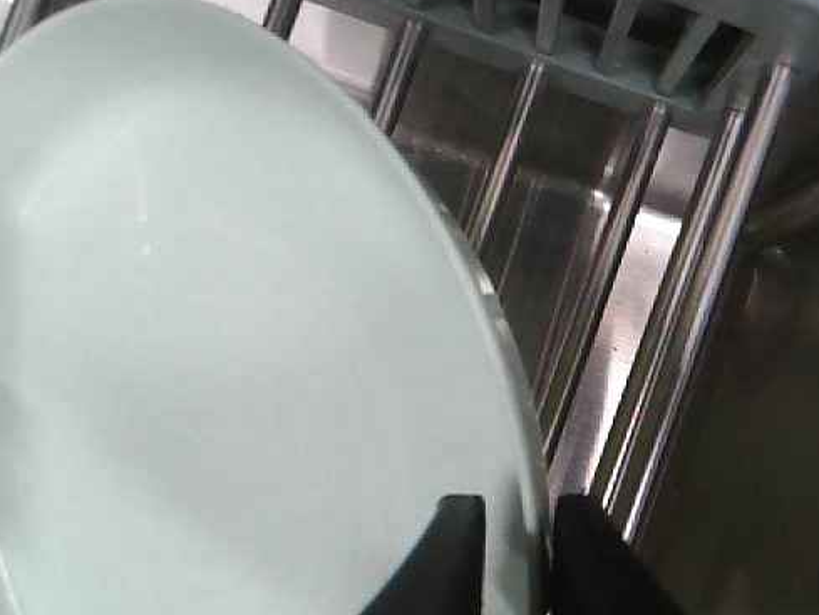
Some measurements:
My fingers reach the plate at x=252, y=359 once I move 5 centimeters to the left, 1 centimeter up and 5 centimeters forward.
